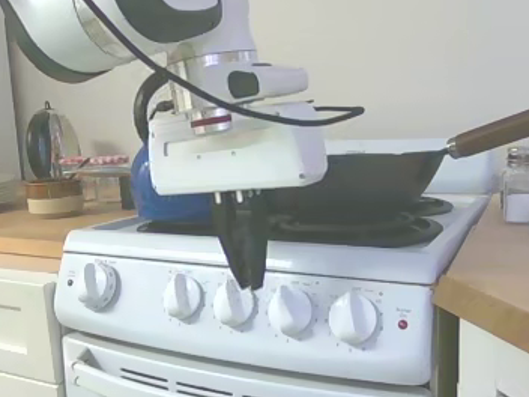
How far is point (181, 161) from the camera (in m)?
0.590
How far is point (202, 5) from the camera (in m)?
0.473
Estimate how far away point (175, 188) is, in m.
0.604
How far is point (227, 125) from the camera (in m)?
0.540
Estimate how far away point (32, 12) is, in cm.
49.5
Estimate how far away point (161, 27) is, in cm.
45.3
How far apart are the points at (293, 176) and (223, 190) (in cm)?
9.6
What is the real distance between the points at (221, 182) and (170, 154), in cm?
7.2
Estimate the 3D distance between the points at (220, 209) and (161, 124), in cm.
10.6
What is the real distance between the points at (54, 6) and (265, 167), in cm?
21.8
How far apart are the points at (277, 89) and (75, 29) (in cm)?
16.9
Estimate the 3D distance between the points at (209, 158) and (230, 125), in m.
0.043
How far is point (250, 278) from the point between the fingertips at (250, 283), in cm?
1.7
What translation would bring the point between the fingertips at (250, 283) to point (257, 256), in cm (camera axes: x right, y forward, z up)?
0.7, -1.0, 2.8
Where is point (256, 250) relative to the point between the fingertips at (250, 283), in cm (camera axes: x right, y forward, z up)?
0.6, -1.3, 3.4
